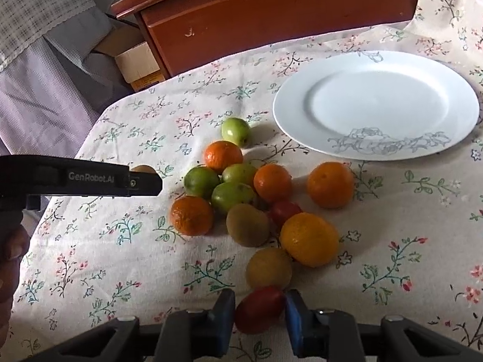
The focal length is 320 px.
how big is the red tomato at (x=261, y=307) lengthwise
(in cm) Tell me briefly.
=> around 2.6 cm
need width of the red tomato at (x=261, y=307)
(in cm) Answer in a sentence.
=> I'd estimate 1.8 cm.
Estimate the distance between the camera and the matt floral cloth at (x=477, y=240). (in cm) Answer in a sentence.
=> I'd say 16.5 cm.
Order the red tomato at (x=261, y=307) and the white plate at (x=364, y=105) by distance to the camera: which is closest? Tell me briefly.
=> The red tomato.
Could you tell me how far apart the matt floral cloth at (x=477, y=240) and the white plate at (x=364, y=105) really are? (in cm) Tell me briefly.
=> About 17.4 cm apart.
